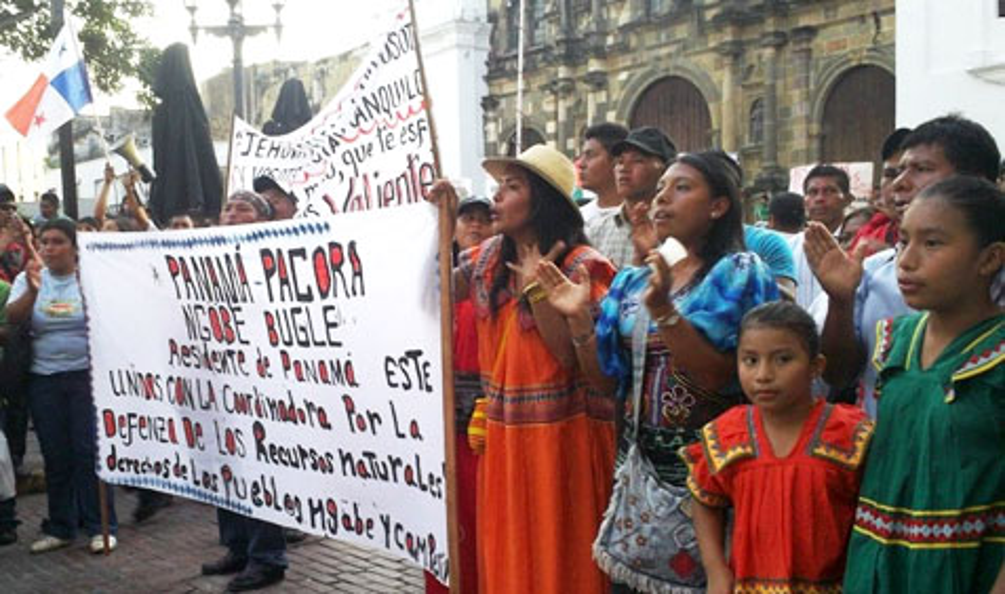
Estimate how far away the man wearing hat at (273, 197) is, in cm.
632.4
